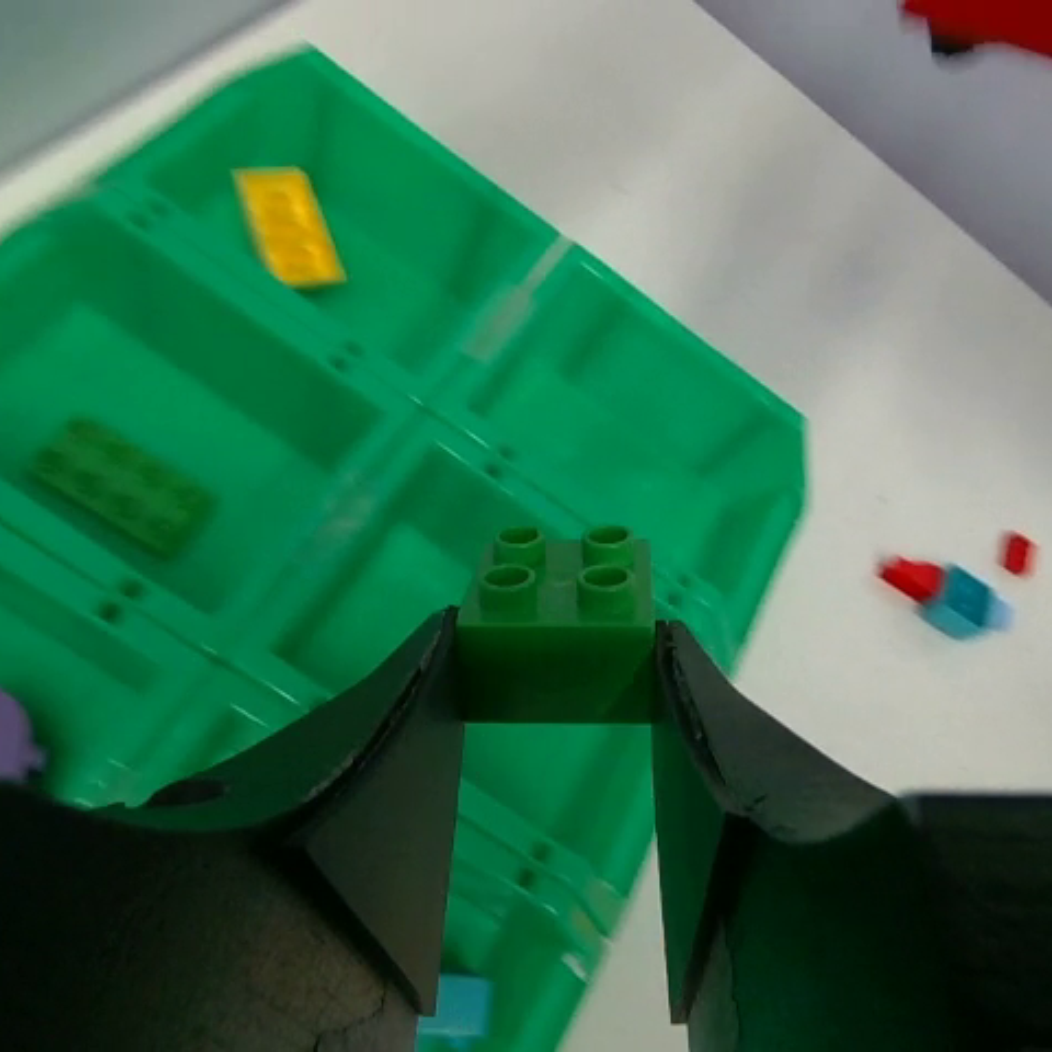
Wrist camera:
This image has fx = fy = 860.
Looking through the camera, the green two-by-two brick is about 5.2 in away.
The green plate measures 1.3 in across.
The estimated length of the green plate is 2.6 in.
